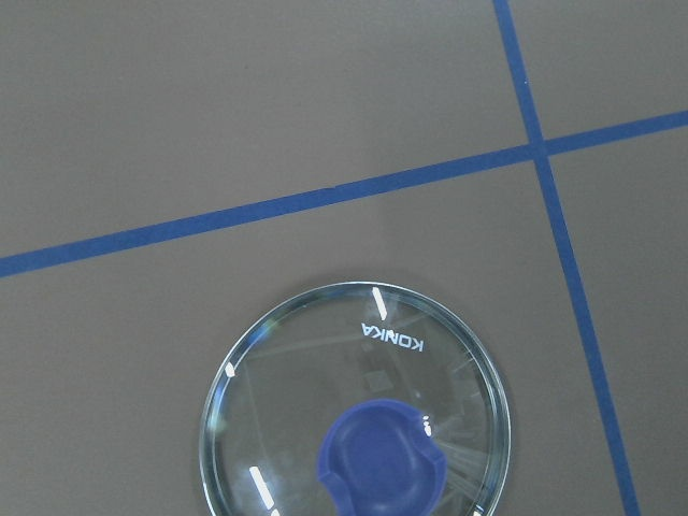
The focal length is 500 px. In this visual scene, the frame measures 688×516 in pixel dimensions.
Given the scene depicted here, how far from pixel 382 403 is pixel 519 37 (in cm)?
24.1

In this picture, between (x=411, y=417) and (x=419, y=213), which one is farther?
(x=419, y=213)

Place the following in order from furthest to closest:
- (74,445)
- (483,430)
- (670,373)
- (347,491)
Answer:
(670,373) > (483,430) > (74,445) > (347,491)

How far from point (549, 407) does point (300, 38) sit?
0.266 meters

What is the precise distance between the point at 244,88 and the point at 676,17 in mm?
292

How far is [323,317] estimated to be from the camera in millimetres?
284

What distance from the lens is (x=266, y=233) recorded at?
0.927ft

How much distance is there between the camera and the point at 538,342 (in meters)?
0.304

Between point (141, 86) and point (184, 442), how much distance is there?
19.7 cm

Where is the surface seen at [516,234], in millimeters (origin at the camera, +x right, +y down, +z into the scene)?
(106, -15, 306)

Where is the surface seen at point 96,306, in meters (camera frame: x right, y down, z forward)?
(-0.132, 0.025, 0.267)

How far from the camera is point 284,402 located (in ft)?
0.914

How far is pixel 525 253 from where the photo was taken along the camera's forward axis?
0.306m

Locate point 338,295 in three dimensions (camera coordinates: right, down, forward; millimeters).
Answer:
(-3, 20, 286)

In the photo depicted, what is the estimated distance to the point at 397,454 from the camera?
235 mm

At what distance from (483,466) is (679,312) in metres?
0.162

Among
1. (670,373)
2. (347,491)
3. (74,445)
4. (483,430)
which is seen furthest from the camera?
(670,373)

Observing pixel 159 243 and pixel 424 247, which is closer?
pixel 159 243

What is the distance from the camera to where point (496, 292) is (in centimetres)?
30.2

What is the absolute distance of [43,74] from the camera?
0.882 ft

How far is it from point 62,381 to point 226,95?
0.585ft

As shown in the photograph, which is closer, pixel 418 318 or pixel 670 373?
pixel 418 318

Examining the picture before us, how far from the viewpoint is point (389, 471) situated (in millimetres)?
234
